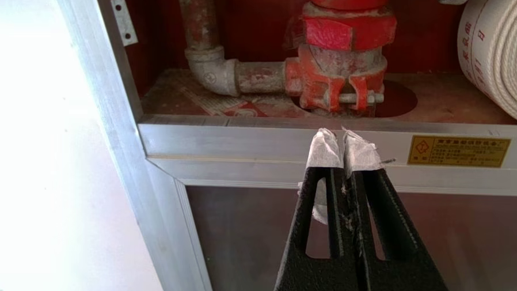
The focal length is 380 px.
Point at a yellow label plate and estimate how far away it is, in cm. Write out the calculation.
Position in the image: (458, 151)
Edge pixels: (410, 149), (506, 153)
Apparent size = sqrt((506 - 410)^2 + (153 - 149)^2) = 96 px
Physical size: about 9.4 cm
Distance from the camera = focal length * physical size / apparent size = 380 * 9.4 / 96 = 37.2 cm
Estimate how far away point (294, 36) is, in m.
0.47
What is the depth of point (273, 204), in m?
0.42
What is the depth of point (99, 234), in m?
0.81
